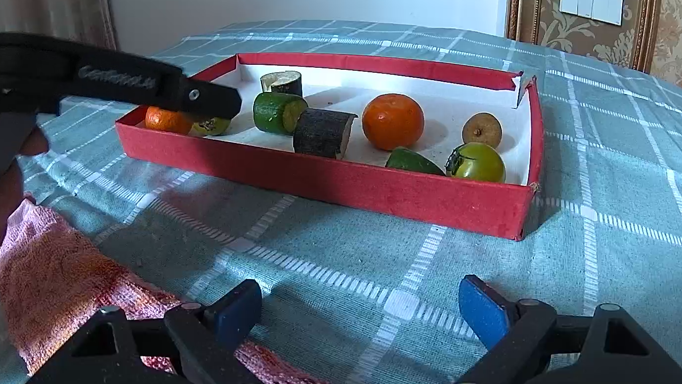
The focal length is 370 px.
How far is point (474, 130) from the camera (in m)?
0.244
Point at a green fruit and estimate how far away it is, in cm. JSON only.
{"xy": [472, 160], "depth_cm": 19.3}
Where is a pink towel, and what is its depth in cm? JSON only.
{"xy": [49, 278], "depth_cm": 14.0}
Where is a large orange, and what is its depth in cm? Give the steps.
Position in the image: (393, 120)
Edge pixels: (362, 122), (423, 122)
Size in pixels = 423 − 362 = 61 px
Physical size ≈ 4.3 cm
Depth = focal length × physical size ÷ size in pixels = 370 × 4.3 ÷ 61 = 26.1 cm
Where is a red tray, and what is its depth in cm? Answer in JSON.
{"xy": [450, 91], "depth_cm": 33.2}
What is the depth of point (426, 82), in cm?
33.7
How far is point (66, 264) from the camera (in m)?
0.152
